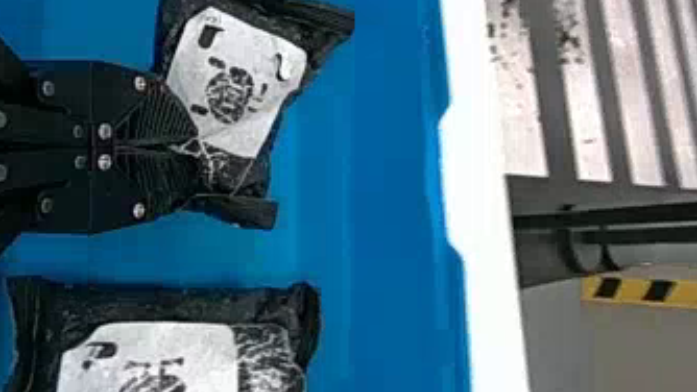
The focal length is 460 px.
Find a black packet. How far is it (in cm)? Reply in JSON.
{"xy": [126, 340], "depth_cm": 17.7}
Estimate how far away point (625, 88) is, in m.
2.899
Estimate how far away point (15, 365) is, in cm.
16.7
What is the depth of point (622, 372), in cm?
187.7
